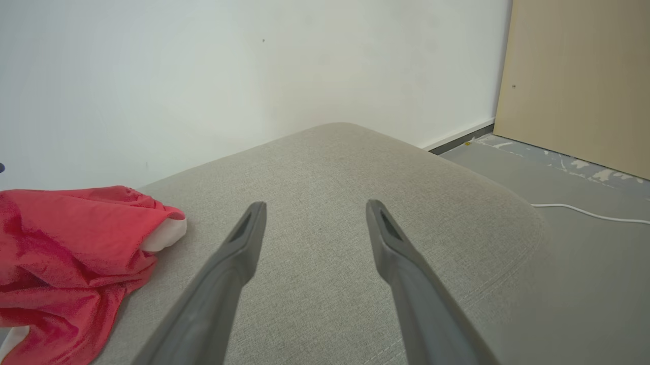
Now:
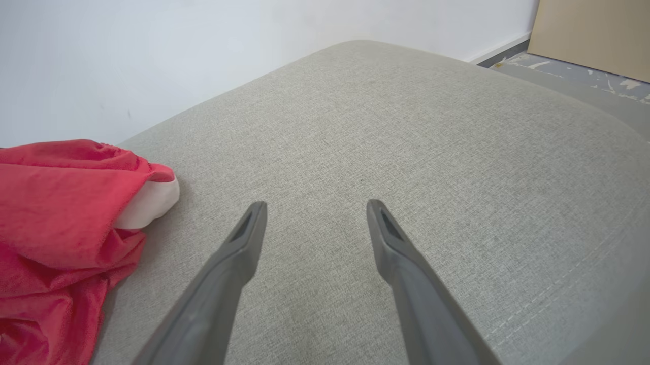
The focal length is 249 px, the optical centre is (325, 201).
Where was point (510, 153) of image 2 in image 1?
[425, 216]
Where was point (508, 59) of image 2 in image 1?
[476, 138]
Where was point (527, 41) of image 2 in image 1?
[492, 125]
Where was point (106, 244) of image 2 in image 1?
[134, 257]
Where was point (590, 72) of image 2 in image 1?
[546, 152]
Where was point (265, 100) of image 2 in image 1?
[262, 165]
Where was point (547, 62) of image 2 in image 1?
[510, 142]
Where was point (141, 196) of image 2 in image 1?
[162, 229]
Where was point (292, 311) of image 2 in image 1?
[257, 317]
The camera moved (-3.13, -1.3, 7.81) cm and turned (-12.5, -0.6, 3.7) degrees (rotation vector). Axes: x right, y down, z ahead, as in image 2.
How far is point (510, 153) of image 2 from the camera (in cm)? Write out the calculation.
Same point in image 1: (425, 216)
Lens distortion: small
With the camera's turn undone = (425, 216) rotated by (12.5, 0.6, -3.7) degrees = (428, 155)
Shift in x = 428 - 510 = -82 px
Pixels from centre = 428 - 325 = 103 px
Depth = (focal length * move right - pixels from centre * move ahead) / shift = (249 * (-3.13) - 103 * 7.81) / (-82) = (-779.37 - 804.43) / (-82) = -1583.8 / (-82) = 19.3 cm
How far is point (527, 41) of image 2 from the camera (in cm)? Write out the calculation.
Same point in image 1: (492, 125)
Lens distortion: too large to triangulate
Depth ~ 81.1 cm
